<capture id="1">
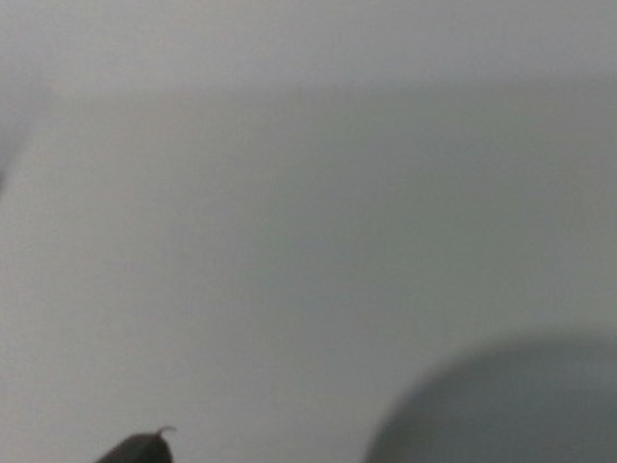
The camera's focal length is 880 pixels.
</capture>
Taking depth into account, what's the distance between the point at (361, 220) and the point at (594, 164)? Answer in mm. 149
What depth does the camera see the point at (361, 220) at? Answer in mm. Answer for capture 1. 488
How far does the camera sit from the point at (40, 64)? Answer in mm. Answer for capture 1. 632
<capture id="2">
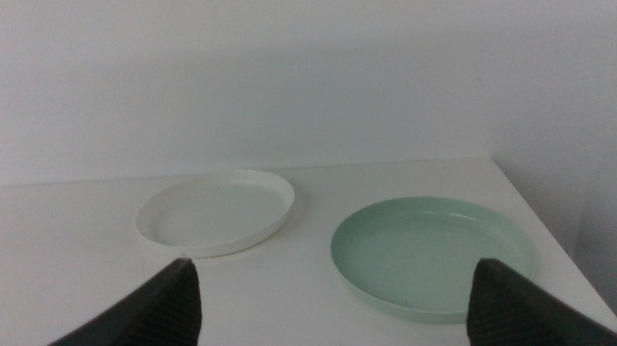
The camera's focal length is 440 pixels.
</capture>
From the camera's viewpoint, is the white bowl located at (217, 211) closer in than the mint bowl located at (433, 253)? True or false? false
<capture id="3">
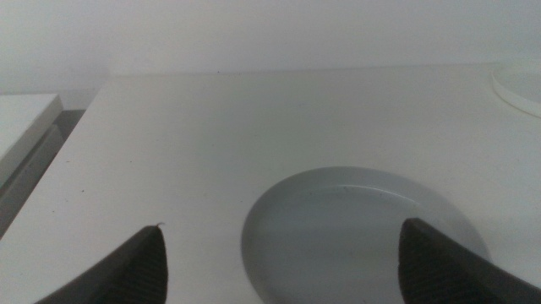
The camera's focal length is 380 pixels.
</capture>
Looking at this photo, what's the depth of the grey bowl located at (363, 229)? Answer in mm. 323
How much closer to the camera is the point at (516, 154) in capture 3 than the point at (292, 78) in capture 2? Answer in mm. 184
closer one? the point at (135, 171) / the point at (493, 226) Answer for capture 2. point at (493, 226)
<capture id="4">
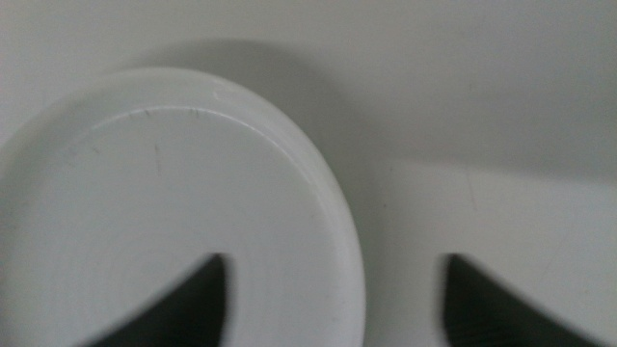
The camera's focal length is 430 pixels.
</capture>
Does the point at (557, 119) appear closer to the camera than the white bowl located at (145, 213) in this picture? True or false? true
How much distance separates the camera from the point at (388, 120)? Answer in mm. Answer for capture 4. 182
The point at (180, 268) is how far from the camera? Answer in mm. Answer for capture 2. 107
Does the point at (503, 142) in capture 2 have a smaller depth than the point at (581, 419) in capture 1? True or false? false
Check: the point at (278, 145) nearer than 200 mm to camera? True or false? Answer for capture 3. false
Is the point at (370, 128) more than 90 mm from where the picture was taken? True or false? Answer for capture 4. true
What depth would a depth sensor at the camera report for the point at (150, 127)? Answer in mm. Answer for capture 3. 470
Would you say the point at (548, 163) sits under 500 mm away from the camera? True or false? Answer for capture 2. false
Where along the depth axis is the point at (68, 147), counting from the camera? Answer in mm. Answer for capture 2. 642
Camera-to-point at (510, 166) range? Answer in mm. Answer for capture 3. 393
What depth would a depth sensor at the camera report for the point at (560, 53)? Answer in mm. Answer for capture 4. 172
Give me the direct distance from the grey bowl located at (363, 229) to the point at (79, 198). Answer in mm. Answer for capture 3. 264
